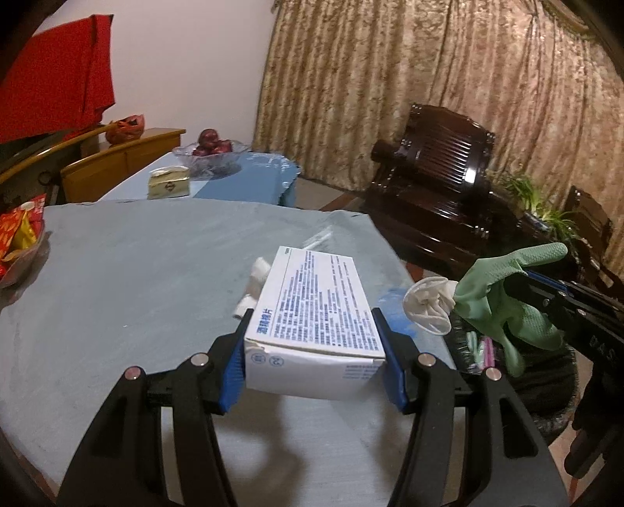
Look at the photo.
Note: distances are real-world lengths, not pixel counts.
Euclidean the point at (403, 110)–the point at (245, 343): 211.1 centimeters
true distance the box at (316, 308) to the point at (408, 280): 31.7 centimeters
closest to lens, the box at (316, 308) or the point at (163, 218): The box at (316, 308)
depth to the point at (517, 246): 114.9 centimeters
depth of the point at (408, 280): 37.9 centimeters
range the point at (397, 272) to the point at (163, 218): 49.4 centimeters
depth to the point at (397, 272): 39.9 centimeters
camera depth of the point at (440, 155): 150.7 centimeters
